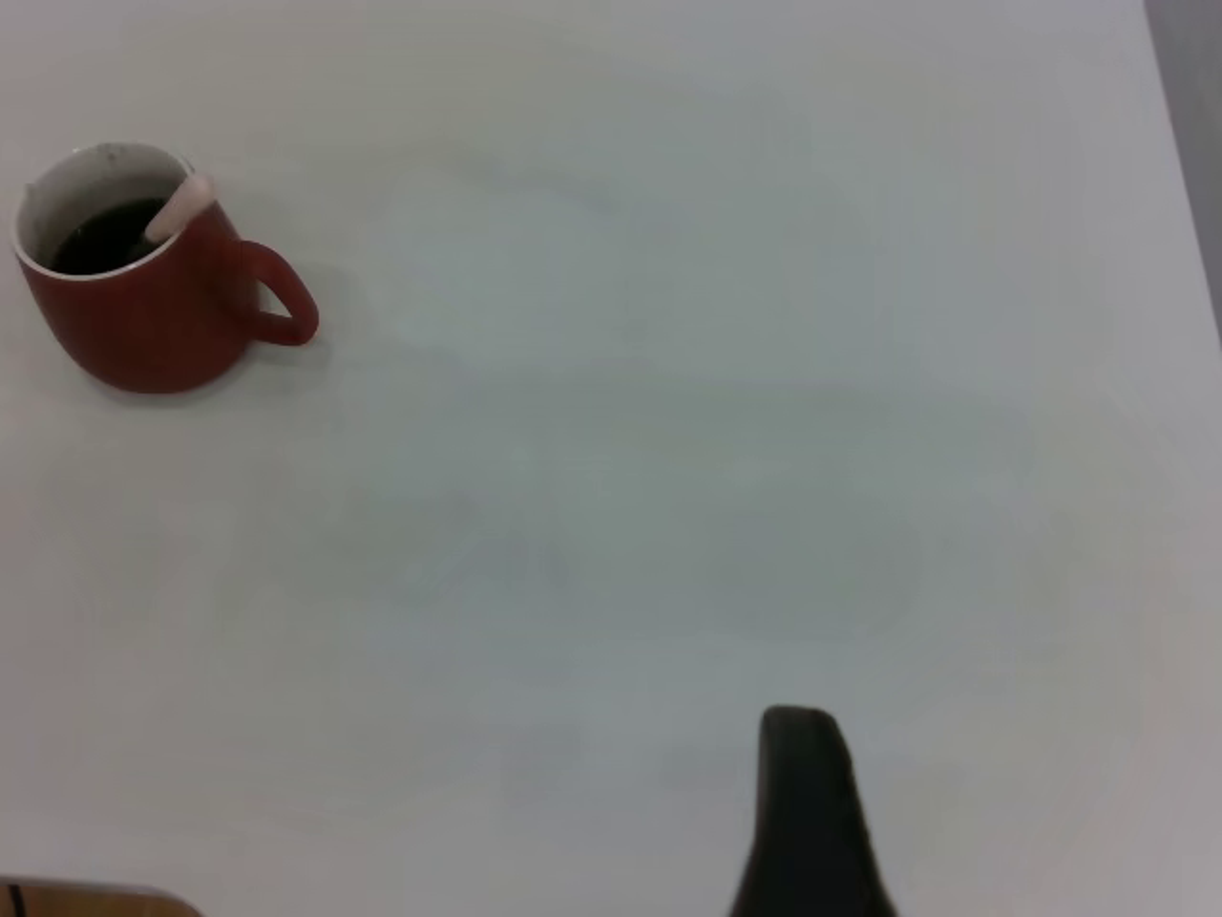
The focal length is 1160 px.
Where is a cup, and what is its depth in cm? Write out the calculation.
Location: (144, 308)
Edges: (72, 356), (224, 211)
Span in the image = √((224 - 72)² + (356 - 211)²) = 210 px
Real span ≈ 10.1 cm
Distance from the camera = focal length × real span / span in the image = 1160 × 10.1 / 210 = 55.8 cm
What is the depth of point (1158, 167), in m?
0.648
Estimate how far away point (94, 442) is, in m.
0.558
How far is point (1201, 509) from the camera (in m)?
0.543
